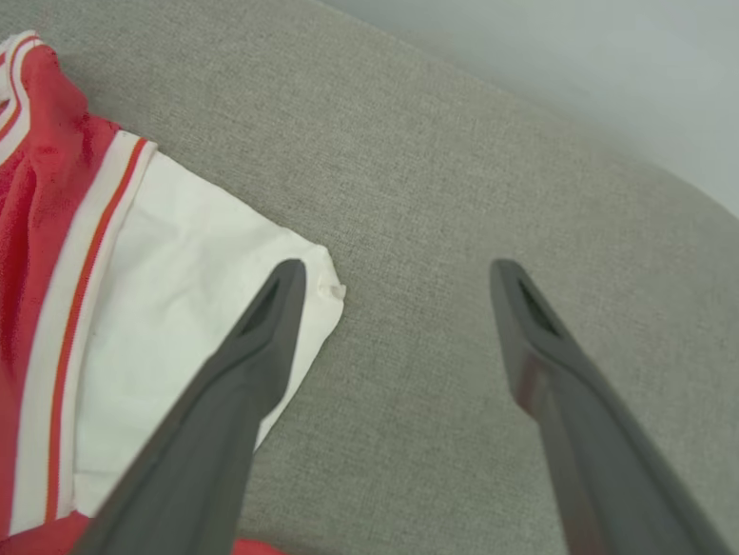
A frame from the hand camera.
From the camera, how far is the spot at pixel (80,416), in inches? 7.5 inches
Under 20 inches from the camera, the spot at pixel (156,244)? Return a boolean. true
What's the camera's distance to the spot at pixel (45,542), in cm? 18.0 centimetres
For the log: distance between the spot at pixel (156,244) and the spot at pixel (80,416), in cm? 7.6 centimetres
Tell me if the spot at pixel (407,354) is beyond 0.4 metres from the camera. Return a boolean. false
